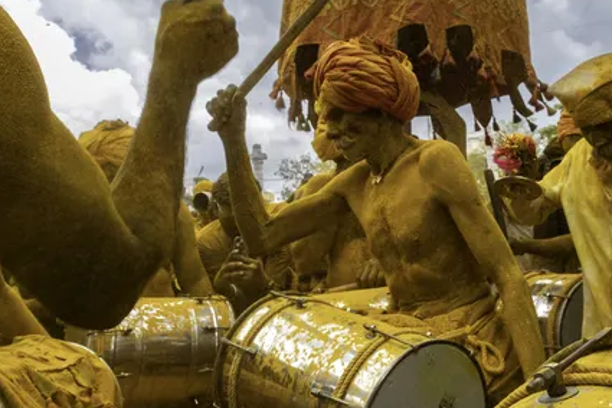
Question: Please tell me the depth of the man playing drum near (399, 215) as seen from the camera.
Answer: Approximately 7.4 ft.

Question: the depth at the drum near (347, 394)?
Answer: 5.7 ft or so.

